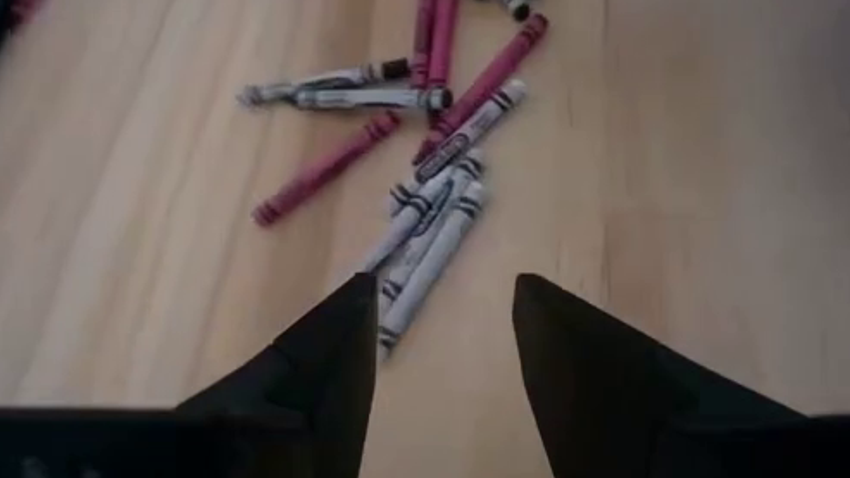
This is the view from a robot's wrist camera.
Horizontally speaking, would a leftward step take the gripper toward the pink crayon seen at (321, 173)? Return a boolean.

True

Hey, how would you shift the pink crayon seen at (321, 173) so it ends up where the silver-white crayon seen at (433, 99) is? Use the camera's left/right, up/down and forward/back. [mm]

Right by 50mm / up by 32mm / back by 10mm.

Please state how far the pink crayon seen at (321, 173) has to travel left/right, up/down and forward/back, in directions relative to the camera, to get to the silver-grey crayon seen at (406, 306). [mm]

Right by 38mm / down by 53mm / back by 40mm.

